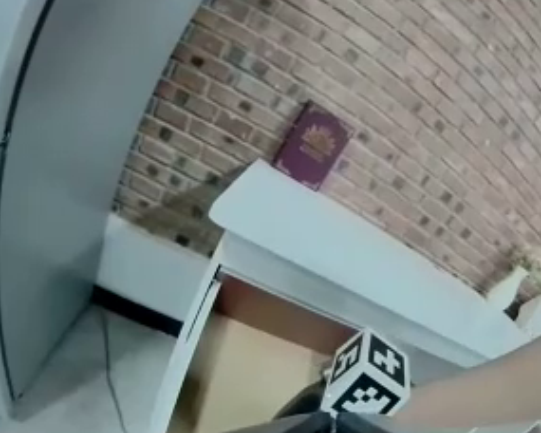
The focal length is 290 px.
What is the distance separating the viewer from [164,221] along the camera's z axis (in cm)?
100.4

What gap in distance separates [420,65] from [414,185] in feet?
1.319

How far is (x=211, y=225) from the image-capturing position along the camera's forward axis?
39.58 inches

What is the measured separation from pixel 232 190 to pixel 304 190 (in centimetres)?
40.4

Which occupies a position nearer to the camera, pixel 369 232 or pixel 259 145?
pixel 369 232

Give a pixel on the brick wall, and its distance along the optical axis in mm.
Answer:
(475, 73), 806 mm

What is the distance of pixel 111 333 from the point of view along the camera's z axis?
965 millimetres

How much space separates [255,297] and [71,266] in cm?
61.8

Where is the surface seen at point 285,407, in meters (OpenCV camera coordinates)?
(0.011, 0.243, 0.319)

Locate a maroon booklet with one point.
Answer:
[317,143]

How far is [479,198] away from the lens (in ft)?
3.072

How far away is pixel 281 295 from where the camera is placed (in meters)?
0.441

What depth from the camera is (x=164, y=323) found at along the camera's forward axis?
1.081m

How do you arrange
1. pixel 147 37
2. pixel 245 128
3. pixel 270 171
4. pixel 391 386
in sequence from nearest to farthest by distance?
pixel 391 386
pixel 147 37
pixel 270 171
pixel 245 128

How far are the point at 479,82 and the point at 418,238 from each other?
2.004 ft

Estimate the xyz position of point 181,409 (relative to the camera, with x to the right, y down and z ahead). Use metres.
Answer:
(-0.148, 0.283, 0.377)

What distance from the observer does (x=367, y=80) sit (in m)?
0.846

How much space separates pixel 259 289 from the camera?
17.97 inches

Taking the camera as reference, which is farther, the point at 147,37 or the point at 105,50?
the point at 147,37
